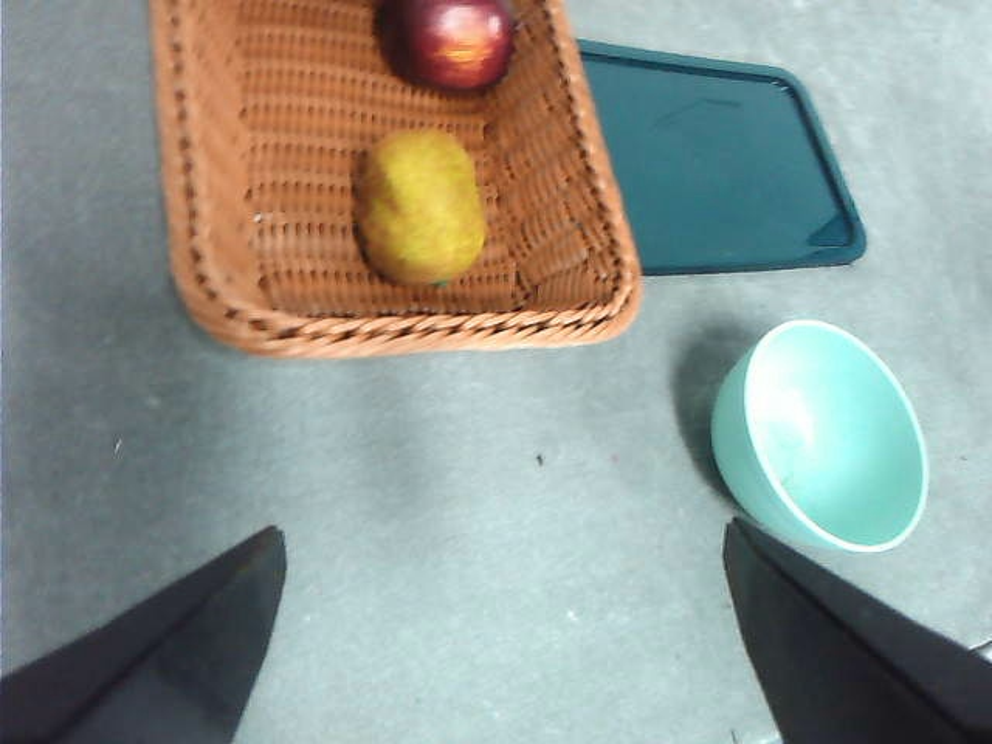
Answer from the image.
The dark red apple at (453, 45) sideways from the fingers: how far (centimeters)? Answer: left 2.7cm
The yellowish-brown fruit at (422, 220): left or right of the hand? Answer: left
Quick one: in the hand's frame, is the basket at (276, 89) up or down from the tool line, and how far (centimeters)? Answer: up 8.0cm
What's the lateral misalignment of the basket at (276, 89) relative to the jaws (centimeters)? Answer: left 11.3cm
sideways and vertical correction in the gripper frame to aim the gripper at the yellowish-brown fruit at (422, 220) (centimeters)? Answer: left 3.7cm; up 2.7cm
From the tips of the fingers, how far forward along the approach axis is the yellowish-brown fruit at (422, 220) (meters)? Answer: approximately 0.196m
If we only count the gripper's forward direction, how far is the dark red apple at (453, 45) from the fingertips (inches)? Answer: approximately 10.6in
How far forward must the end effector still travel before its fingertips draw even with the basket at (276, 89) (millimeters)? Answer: approximately 265mm
